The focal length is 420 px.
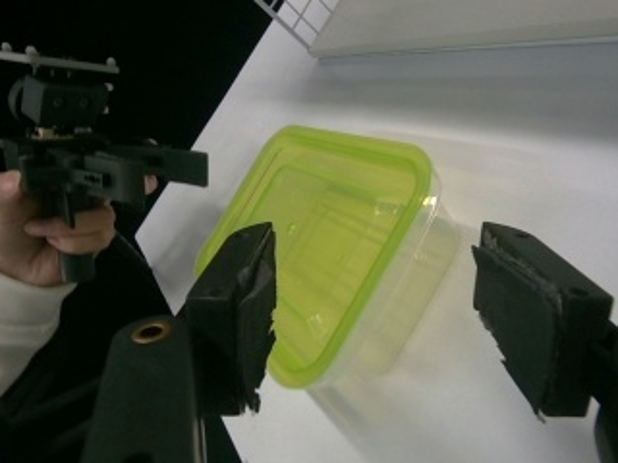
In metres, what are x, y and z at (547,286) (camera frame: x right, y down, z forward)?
(0.042, 0.010, 0.070)

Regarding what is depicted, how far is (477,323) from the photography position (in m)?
0.17

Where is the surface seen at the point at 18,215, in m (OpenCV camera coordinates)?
(-0.206, -0.012, 0.313)

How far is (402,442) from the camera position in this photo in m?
0.17

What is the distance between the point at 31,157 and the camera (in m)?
0.28

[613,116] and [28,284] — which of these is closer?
[613,116]

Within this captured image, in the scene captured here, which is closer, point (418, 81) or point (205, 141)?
point (418, 81)

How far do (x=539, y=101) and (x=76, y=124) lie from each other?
0.31 m

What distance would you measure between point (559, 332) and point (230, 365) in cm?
5.6

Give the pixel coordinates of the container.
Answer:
(319, 240)

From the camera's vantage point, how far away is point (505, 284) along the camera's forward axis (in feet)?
0.28

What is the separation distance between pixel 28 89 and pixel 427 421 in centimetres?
32.7

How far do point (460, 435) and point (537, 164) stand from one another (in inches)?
4.73

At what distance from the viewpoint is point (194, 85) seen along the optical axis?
1.09 m

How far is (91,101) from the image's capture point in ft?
1.07

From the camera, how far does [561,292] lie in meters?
0.07

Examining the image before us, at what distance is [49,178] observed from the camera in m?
0.26

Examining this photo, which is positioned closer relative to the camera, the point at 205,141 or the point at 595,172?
the point at 595,172
